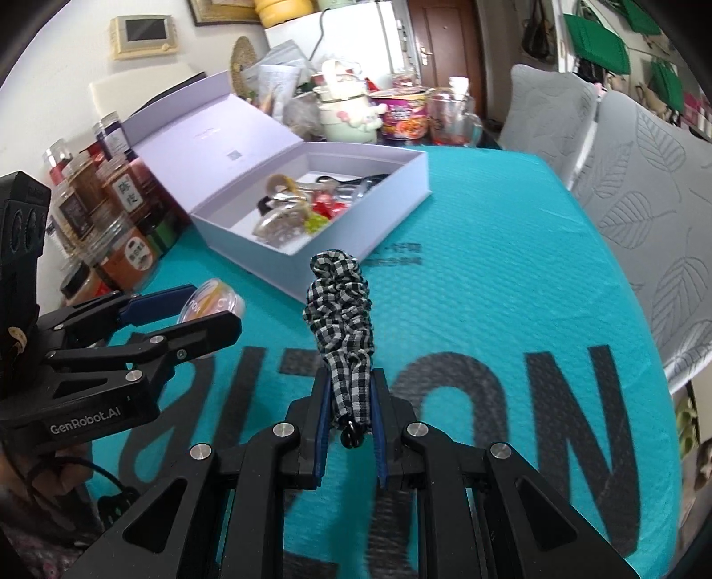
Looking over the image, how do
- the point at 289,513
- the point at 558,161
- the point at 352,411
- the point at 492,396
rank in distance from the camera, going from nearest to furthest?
the point at 352,411, the point at 289,513, the point at 492,396, the point at 558,161

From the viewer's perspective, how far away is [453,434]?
146 millimetres

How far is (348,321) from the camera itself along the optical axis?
0.412 feet

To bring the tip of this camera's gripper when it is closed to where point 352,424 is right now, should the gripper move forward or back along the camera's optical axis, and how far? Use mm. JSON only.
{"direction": "back", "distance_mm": 31}

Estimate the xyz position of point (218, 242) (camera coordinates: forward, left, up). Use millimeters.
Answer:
(295, 157, 73)

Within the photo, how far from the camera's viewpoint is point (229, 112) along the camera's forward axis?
0.368 meters

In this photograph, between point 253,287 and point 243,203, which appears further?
point 243,203

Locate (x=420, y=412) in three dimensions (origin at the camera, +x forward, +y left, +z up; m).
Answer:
(0.161, -0.045, -0.069)

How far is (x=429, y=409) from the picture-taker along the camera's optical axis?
160 mm

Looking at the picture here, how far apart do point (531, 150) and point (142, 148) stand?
2.995 feet

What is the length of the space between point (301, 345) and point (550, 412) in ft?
0.628

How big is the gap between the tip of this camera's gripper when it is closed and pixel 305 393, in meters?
0.069

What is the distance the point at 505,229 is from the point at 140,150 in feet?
1.783

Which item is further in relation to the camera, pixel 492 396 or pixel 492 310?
pixel 492 310

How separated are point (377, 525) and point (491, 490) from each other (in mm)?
104

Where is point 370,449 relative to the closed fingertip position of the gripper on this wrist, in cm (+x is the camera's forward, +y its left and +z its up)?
(2.2, -1.2, -5.3)

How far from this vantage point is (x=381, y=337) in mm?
202

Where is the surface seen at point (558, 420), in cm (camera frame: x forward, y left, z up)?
(12.9, -13.7, -7.6)

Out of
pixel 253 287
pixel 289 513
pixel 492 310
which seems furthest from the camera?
pixel 253 287

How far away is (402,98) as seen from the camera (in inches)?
16.45

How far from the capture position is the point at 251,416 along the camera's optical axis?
0.178 meters

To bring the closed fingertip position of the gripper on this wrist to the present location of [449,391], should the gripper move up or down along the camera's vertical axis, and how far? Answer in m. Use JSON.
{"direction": "down", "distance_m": 0.021}

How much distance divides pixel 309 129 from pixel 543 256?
1.599 ft

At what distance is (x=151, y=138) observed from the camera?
1.021ft

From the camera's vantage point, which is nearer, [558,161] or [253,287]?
[253,287]

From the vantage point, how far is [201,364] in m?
0.217

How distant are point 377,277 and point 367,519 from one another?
7.53 inches
